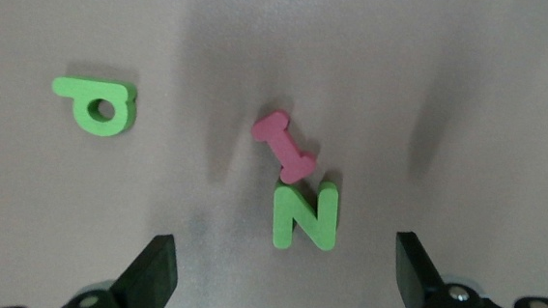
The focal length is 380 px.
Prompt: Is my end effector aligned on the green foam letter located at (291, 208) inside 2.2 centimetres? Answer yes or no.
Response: yes

